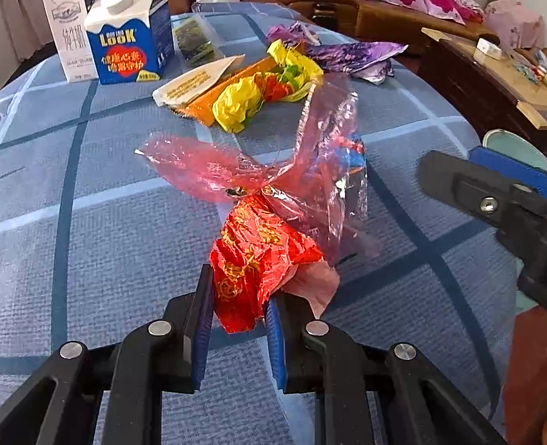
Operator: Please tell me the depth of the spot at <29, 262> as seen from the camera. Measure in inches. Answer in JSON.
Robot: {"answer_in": 5.2}
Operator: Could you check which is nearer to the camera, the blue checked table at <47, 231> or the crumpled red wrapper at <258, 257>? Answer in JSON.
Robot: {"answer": "crumpled red wrapper"}
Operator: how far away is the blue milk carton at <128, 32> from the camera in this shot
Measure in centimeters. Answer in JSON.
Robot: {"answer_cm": 20.7}
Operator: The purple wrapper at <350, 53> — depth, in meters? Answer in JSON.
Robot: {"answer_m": 0.254}
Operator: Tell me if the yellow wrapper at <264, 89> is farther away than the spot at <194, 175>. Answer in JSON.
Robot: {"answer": true}
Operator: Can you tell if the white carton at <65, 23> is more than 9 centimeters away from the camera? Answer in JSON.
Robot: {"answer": true}
